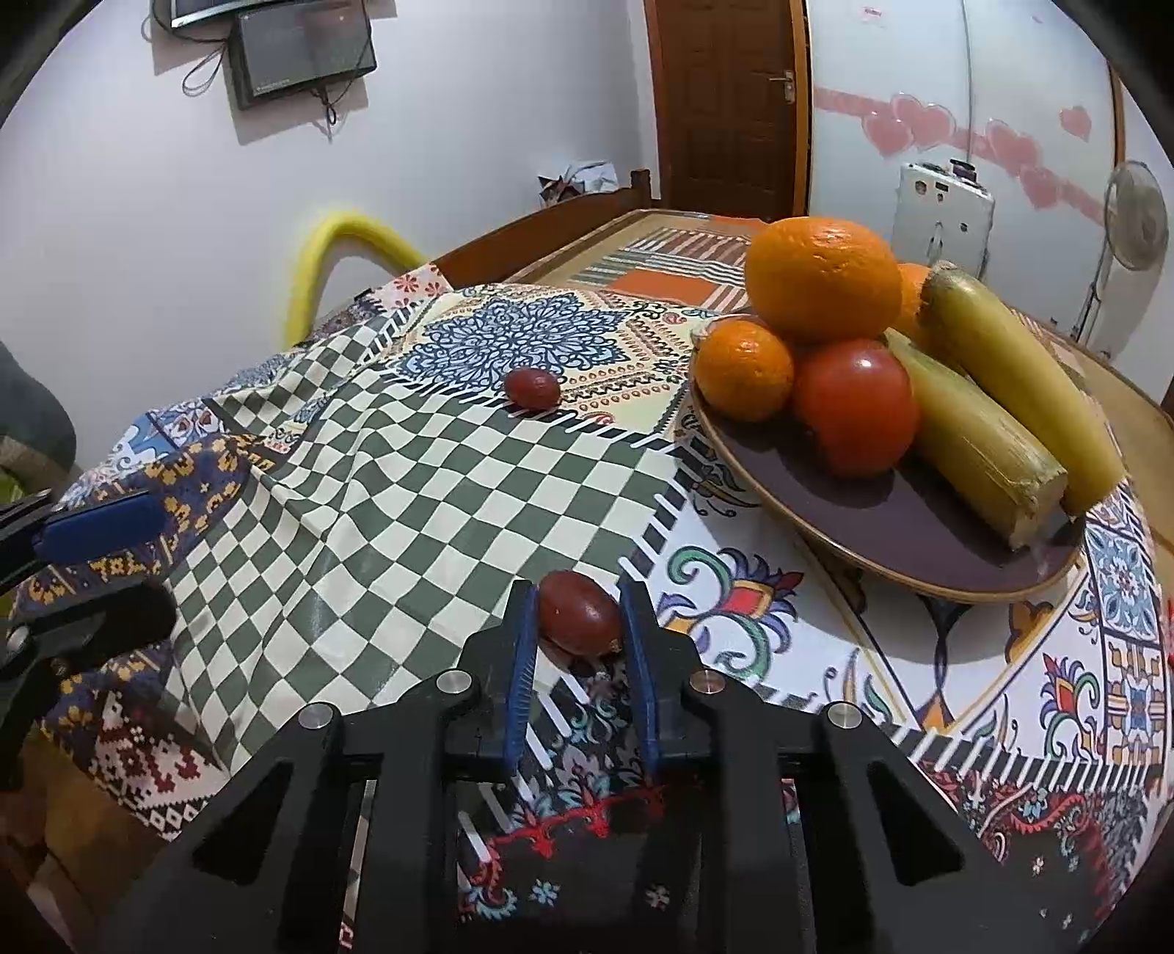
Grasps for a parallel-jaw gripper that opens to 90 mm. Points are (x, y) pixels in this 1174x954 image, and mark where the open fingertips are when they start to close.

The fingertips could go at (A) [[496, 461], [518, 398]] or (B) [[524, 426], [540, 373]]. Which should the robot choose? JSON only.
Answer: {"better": "B", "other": "finger_hits_object"}

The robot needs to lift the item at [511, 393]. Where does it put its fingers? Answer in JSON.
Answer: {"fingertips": [[505, 368], [570, 433]]}

